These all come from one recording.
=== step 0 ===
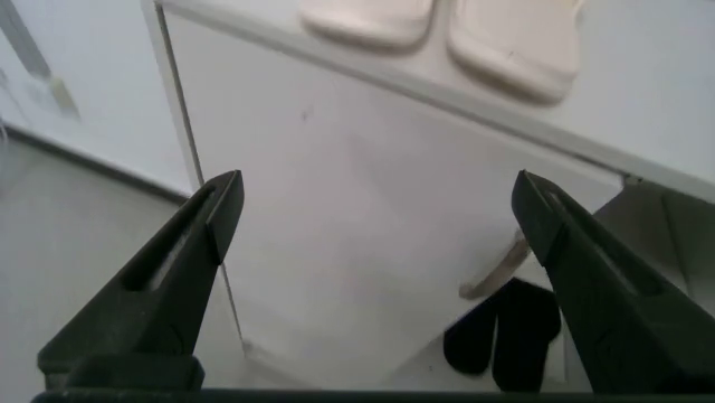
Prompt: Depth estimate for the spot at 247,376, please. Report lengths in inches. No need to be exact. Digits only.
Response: 31

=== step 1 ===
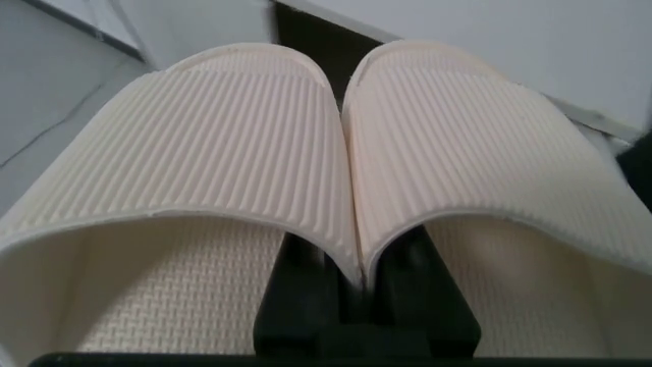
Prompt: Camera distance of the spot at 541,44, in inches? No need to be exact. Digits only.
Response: 16

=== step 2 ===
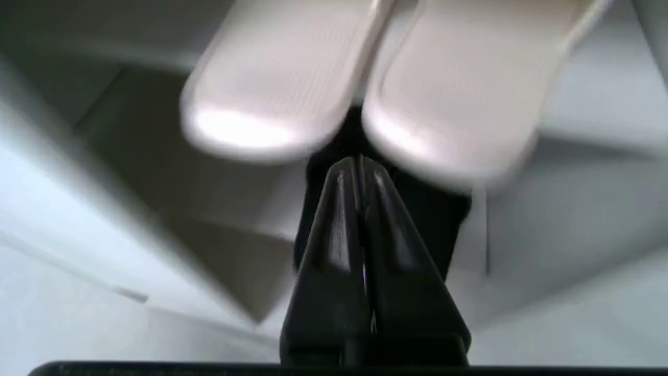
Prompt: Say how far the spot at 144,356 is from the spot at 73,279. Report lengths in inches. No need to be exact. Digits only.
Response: 10

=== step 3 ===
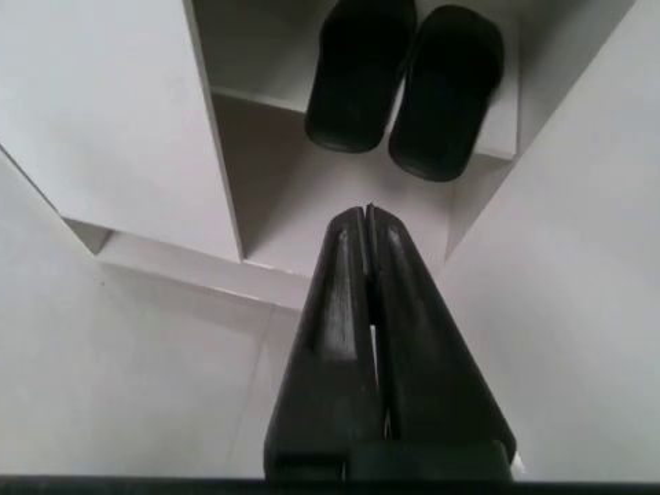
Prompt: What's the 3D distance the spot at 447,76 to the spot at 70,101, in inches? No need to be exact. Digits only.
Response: 14

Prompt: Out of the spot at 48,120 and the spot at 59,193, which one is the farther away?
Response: spot at 59,193

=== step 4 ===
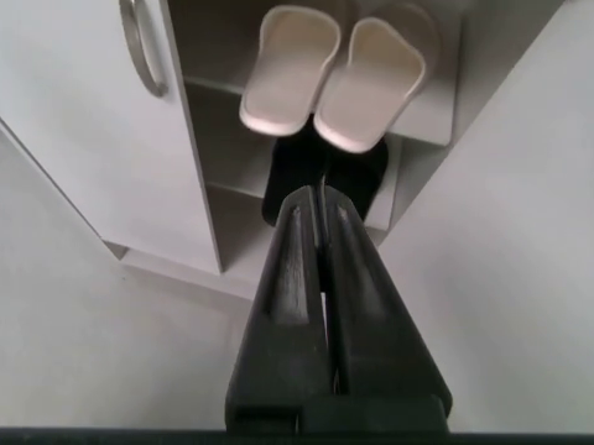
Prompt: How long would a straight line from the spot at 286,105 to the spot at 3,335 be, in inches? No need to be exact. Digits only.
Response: 31

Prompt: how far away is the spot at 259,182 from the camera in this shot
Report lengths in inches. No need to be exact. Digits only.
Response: 26

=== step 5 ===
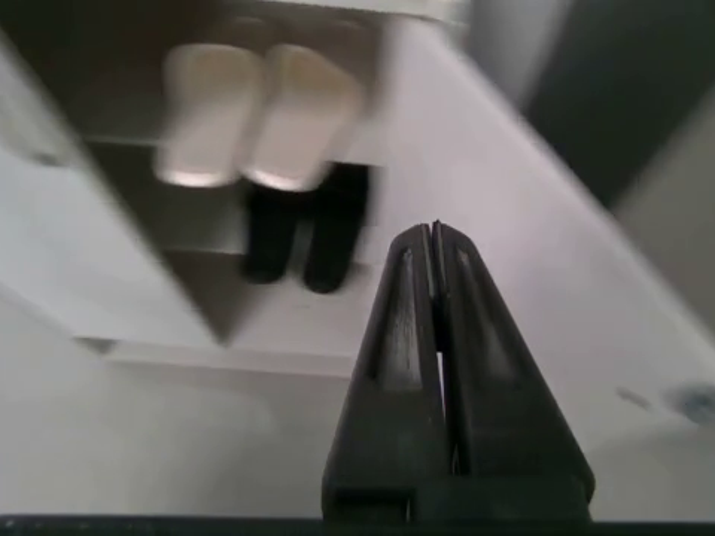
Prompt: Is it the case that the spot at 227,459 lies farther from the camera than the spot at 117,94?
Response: yep

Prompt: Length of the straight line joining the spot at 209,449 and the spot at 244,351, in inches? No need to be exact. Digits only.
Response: 7

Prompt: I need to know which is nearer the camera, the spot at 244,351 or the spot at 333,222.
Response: spot at 333,222

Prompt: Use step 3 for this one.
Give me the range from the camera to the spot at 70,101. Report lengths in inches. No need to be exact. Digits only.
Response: 17

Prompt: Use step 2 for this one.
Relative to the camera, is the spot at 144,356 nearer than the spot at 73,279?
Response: yep

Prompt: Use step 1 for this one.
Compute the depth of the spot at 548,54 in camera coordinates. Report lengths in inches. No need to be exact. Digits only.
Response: 16

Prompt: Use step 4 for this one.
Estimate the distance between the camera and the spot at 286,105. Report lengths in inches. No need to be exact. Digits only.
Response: 17

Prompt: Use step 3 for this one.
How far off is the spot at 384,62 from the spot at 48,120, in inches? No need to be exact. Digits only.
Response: 14

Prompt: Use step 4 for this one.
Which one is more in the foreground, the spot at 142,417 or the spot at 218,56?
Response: spot at 218,56

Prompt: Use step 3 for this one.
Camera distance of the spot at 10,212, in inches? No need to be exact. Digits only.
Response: 30

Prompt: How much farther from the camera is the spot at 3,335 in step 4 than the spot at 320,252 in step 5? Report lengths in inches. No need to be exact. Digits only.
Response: 5

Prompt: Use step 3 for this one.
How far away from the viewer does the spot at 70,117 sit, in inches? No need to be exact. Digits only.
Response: 18

